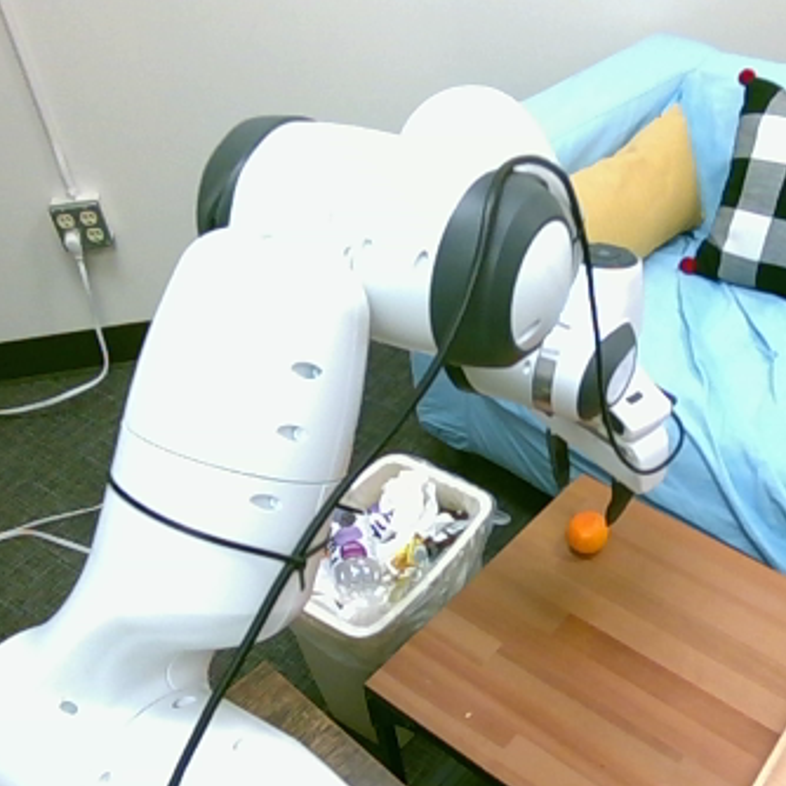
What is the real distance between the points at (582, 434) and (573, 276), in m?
0.389
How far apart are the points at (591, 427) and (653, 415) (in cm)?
8.9
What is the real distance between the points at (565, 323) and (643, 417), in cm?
15.2
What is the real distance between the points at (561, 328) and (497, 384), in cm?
8.1
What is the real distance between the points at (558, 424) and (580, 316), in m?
0.231
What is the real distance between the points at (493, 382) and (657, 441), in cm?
20.3
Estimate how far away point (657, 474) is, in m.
1.011
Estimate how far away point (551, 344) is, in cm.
85.8
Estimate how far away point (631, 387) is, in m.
0.980
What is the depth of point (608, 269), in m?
0.874
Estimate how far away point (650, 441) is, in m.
0.982
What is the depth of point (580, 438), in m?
1.061
